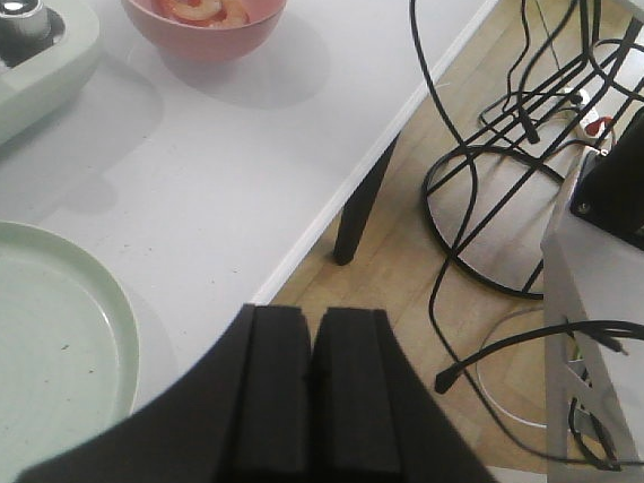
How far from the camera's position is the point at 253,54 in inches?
18.68

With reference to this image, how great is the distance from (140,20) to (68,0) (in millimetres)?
48

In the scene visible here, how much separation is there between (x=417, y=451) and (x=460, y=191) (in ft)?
4.828

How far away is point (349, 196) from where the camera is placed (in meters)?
0.415

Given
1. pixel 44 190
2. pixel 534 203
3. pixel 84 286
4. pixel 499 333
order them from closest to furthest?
1. pixel 84 286
2. pixel 44 190
3. pixel 499 333
4. pixel 534 203

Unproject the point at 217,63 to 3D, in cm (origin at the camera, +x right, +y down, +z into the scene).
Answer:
(-8.8, -14.9, 46.0)

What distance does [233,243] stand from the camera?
1.213 feet

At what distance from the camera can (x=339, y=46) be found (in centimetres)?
50.3

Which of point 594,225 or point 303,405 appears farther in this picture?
point 594,225

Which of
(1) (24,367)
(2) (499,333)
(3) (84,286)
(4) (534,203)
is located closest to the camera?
(1) (24,367)

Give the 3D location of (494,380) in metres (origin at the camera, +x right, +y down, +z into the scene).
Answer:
(0.372, 0.299, 1.219)

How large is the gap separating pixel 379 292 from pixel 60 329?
3.311ft

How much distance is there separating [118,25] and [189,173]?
166 millimetres

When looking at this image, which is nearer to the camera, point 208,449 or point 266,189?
point 208,449

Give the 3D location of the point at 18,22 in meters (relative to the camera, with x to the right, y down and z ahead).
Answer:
(-0.184, -0.133, 0.333)

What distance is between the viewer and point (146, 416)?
2.97 inches

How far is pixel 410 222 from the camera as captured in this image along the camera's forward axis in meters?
1.408

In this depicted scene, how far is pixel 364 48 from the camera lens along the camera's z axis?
0.509 metres

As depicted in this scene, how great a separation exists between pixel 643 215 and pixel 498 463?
854 millimetres

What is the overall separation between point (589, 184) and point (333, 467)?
1.412 ft

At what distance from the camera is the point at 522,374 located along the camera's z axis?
1.239 m

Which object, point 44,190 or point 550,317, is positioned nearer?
point 44,190

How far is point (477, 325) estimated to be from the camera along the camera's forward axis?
4.211 ft
